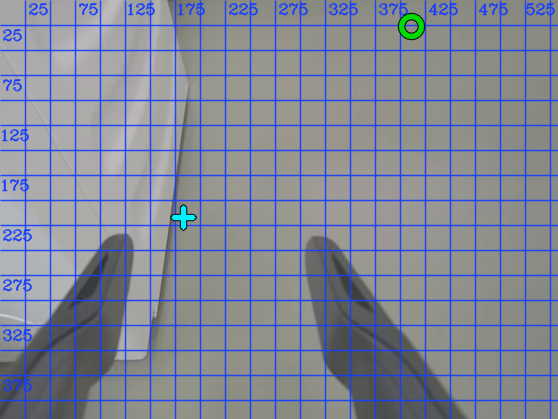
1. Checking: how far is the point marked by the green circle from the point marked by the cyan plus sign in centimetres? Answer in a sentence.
I get 46.3 centimetres.
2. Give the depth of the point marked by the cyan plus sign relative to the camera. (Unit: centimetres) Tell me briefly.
47.9 centimetres, roughly.
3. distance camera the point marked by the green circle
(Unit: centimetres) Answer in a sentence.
It's 68.1 centimetres away.
